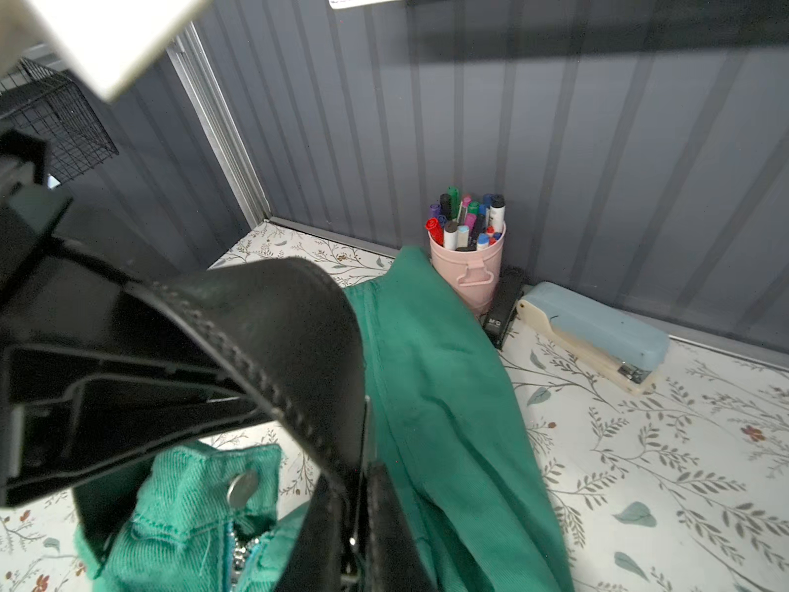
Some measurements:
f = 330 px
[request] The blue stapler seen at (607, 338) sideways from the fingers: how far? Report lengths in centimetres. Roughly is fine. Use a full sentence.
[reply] For the fingers to line up with the blue stapler seen at (607, 338), the hand should shift 26 centimetres to the right.
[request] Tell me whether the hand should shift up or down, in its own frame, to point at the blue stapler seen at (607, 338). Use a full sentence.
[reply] In the tool frame, pointing straight at the blue stapler seen at (607, 338) requires the gripper to move down.
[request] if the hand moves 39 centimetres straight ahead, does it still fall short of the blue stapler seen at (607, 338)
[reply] no
